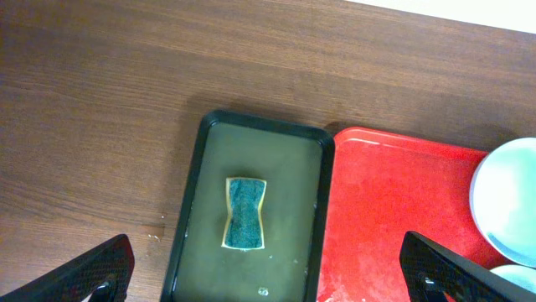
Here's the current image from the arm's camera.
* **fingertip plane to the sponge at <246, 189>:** 23 cm
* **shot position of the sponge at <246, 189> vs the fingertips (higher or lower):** Higher
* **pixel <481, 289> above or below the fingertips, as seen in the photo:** Below
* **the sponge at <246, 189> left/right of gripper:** Left
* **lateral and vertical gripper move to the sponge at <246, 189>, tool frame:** Left 3 cm; down 13 cm
